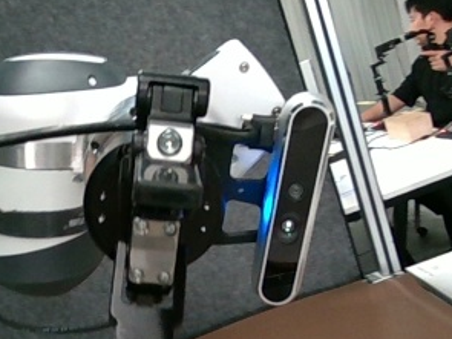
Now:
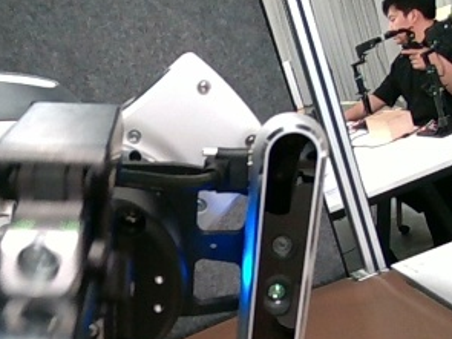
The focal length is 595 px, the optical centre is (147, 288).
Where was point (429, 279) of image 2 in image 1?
[444, 283]
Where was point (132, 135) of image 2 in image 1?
moved
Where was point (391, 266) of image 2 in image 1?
[406, 269]
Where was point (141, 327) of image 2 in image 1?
moved
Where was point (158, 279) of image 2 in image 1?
moved
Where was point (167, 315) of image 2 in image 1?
moved
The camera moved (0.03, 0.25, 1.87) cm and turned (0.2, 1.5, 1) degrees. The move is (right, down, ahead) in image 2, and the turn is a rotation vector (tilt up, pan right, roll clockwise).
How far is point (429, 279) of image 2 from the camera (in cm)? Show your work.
In image 1: (444, 283)
Lens distortion: small
With the camera's turn undone = (444, 283) rotated by (-0.2, -1.5, -1) degrees = (425, 280)
Disparity in x = 425 - 429 = -4 px, too small to triangulate
Depth ≈ 116.7 cm
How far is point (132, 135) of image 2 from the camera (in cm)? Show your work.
In image 1: it moved, so can't triangulate
Depth ≈ 24.4 cm
